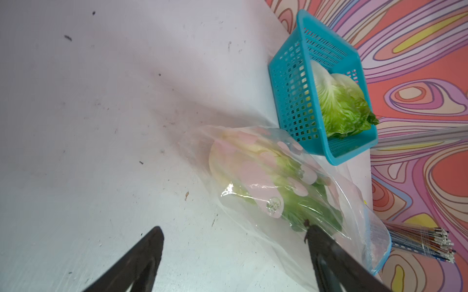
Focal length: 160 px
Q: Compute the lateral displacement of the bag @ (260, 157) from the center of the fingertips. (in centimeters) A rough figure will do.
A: Probably 3cm to the right.
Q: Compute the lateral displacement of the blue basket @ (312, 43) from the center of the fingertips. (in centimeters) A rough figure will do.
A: Probably 18cm to the right.
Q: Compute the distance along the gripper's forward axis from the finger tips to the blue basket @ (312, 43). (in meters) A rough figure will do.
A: Roughly 0.36m.
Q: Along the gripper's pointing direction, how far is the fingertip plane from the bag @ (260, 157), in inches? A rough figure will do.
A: About 5in along the axis.
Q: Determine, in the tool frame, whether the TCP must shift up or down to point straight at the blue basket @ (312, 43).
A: Go up.
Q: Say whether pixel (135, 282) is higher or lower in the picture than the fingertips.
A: In the picture, pixel (135, 282) appears lower than the fingertips.
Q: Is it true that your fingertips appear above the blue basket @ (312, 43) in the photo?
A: No.
